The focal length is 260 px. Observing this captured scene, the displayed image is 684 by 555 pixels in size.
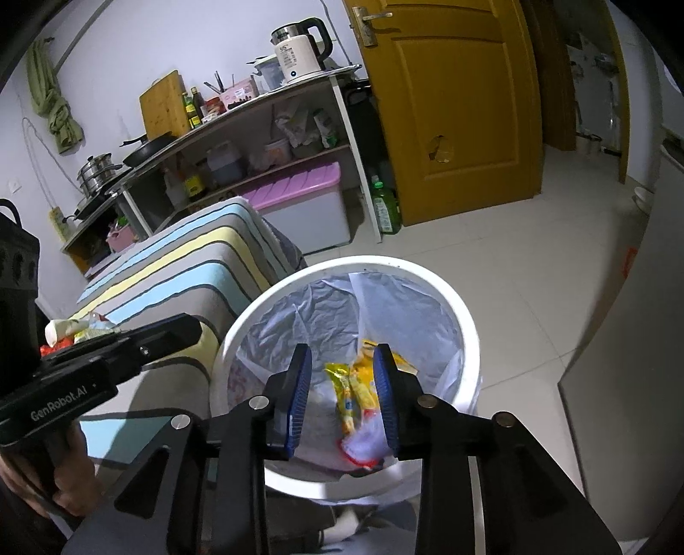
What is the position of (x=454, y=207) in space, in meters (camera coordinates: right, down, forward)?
(0.534, -0.372, 1.108)

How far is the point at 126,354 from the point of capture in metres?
0.094

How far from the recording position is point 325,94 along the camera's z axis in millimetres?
1020

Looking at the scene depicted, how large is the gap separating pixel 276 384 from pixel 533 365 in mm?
749

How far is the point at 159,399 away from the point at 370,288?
248 millimetres

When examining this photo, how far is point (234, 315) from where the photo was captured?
0.297m

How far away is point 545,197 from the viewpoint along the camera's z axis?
3.509 ft

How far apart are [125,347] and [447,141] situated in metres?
1.166

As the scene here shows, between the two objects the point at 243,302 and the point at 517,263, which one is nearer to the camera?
the point at 243,302

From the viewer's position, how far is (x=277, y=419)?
74 mm

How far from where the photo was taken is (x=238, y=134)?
1.129 metres

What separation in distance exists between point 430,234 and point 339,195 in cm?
42.4

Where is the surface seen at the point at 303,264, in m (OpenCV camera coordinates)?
(-0.101, -0.061, 0.729)

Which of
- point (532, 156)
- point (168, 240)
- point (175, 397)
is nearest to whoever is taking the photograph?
point (175, 397)

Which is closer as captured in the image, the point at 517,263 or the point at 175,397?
the point at 175,397

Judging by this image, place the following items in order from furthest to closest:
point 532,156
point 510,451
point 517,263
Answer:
point 532,156 → point 517,263 → point 510,451

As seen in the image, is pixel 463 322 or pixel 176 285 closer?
pixel 463 322

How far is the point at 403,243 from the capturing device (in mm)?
1088

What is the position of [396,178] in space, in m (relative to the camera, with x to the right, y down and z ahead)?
(0.235, -0.450, 1.006)

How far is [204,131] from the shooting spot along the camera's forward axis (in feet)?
2.585

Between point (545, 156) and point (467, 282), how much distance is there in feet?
5.634

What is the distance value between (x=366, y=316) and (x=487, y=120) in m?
1.092

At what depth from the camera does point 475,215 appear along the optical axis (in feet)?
3.608
